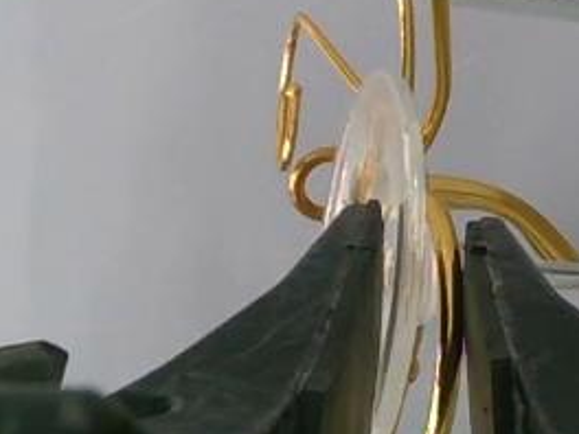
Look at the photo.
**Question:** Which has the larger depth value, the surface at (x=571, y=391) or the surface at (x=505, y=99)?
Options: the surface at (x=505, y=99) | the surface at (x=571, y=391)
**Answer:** the surface at (x=505, y=99)

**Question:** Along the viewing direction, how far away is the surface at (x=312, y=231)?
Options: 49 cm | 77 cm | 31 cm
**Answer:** 77 cm

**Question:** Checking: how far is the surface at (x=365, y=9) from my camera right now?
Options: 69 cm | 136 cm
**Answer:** 69 cm

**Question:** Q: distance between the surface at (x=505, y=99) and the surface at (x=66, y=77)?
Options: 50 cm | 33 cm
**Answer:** 33 cm

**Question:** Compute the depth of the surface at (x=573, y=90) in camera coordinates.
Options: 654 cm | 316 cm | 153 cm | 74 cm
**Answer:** 74 cm

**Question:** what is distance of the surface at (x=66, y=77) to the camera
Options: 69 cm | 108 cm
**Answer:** 69 cm

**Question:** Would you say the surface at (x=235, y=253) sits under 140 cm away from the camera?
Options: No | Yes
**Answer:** Yes

